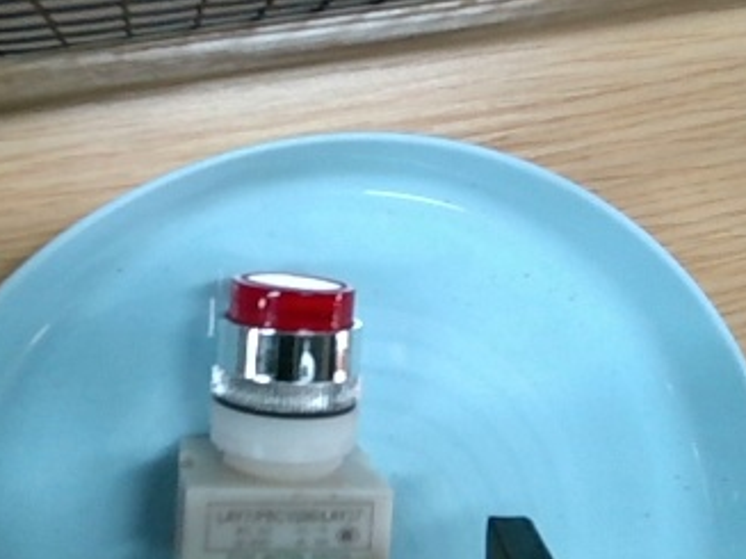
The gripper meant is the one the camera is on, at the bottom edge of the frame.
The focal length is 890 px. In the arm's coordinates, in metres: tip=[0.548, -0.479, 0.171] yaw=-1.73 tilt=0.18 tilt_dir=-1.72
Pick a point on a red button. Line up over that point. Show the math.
Red button: at (281, 509)
Going straight down, the gripper lands at: (230, 540)
Gap right in the picture: about 0.009 m
Gap up in the picture: about 0.008 m
Picture right, in the arm's axes = (cos(yaw), sin(yaw)) = (cos(-1.73), sin(-1.73)) = (-0.159, -0.987)
Picture up, in the arm's axes = (-sin(yaw), cos(yaw)) = (0.987, -0.159)
Move = gap right * picture right + gap up * picture up = 0.009 * (-0.159, -0.987) + 0.008 * (0.987, -0.159) = (0.006, -0.010) m
Goal = tip + move = (0.548, -0.479) + (0.006, -0.010) = (0.554, -0.489) m
Length of the move = sqrt(0.006^2 + (-0.010)^2) = 0.012 m
Lined up before the move (within 0.02 m)? 0.012 < 0.02, so yes
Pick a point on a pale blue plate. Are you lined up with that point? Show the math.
Pale blue plate: at (576, 404)
Going straight down, the gripper lands at: (230, 540)
Gap right in the picture: about 0.080 m
Gap up in the picture: about 0.014 m
Picture right, in the arm's axes = (cos(yaw), sin(yaw)) = (cos(-1.73), sin(-1.73)) = (-0.159, -0.987)
Picture up, in the arm's axes = (-sin(yaw), cos(yaw)) = (0.987, -0.159)
Move = gap right * picture right + gap up * picture up = 0.080 * (-0.159, -0.987) + 0.014 * (0.987, -0.159) = (0.001, -0.081) m
Goal = tip + move = (0.548, -0.479) + (0.001, -0.081) = (0.549, -0.560) m
Length of the move = sqrt(0.001^2 + (-0.081)^2) = 0.081 m
Lined up (within 0.02 m)? 0.081 >= 0.02, so no
